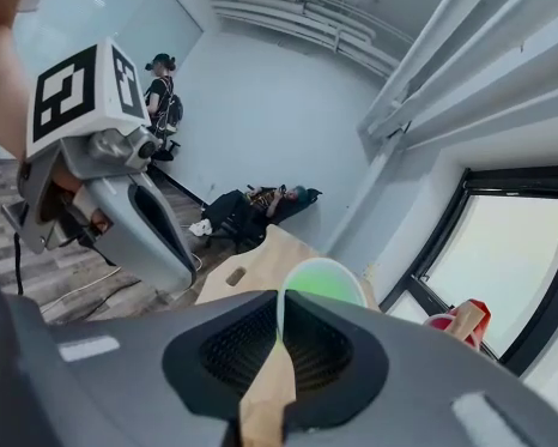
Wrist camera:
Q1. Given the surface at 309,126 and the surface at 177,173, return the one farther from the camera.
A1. The surface at 177,173 is further.

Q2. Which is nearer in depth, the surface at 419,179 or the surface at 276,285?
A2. That's the surface at 276,285.

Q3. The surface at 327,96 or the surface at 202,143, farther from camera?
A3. The surface at 202,143 is further away.

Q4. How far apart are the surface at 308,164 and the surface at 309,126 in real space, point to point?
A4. About 0.50 m apart.

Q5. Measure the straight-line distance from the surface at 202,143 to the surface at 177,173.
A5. Roughly 0.63 m.

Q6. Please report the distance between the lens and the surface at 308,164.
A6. Approximately 2.16 m.

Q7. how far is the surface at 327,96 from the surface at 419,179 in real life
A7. Looks like 1.62 m.

